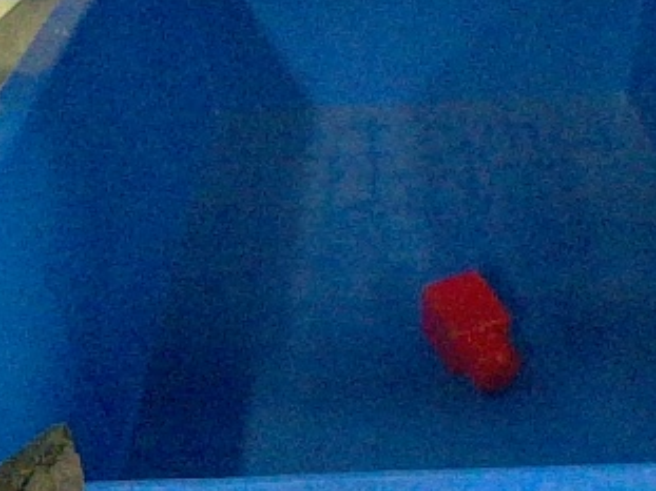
Q: Planning a pinch grasp on the red block @ <469, 323>: how wide is it, in cm?
A: 4
Q: The length of the red block @ <469, 323> is what, in cm?
A: 6
Q: From this vantage point, how far off is the red block @ <469, 323>, in cm?
A: 41
